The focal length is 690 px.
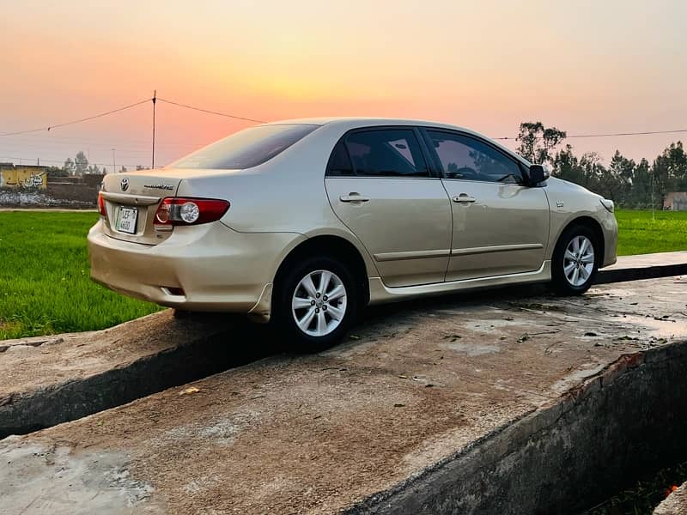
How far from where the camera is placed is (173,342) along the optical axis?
4.84 m

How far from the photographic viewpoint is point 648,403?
170 inches

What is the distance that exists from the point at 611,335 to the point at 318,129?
252cm

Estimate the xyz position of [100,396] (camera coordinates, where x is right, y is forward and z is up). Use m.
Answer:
(-1.52, 4.33, -0.88)

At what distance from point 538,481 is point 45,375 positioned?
119 inches

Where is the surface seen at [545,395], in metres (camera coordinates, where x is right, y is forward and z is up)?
(1.08, 3.67, -0.73)

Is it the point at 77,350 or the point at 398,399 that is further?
the point at 77,350

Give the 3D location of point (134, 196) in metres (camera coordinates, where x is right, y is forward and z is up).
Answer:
(-1.32, 4.37, 0.39)

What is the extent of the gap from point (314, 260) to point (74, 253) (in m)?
8.74

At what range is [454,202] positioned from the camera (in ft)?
17.6

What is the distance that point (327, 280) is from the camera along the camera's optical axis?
454 centimetres

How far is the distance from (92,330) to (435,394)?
11.5 ft

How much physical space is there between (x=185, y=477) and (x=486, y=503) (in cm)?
138

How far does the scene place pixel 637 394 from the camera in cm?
424

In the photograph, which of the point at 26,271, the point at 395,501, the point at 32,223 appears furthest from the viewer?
the point at 32,223

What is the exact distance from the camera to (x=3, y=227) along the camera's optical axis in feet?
61.1

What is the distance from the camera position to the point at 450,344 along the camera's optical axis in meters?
4.61

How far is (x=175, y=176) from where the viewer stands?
427 cm

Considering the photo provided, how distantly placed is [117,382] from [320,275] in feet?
4.81

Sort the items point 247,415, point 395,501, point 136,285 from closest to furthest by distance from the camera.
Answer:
point 395,501 → point 247,415 → point 136,285

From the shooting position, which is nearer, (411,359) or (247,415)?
(247,415)

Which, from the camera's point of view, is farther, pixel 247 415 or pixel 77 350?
pixel 77 350

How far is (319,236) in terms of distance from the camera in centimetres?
450
